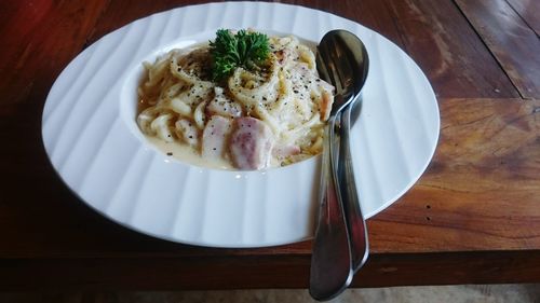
(1) Quick one: depth of the spot at pixel (35, 18) in cm? Format: JSON
Solution: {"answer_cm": 69.6}
(2) How far back is the parsley garnish at (237, 52) relative to the stainless steel spoon at (332, 192), as seen by the camera in cm? Format: JSON
Solution: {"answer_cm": 8.9}
(3) What's the distance to the sliced meat piece at (251, 143) from the camera position in cm? Format: JSON
Solution: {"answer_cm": 52.9}
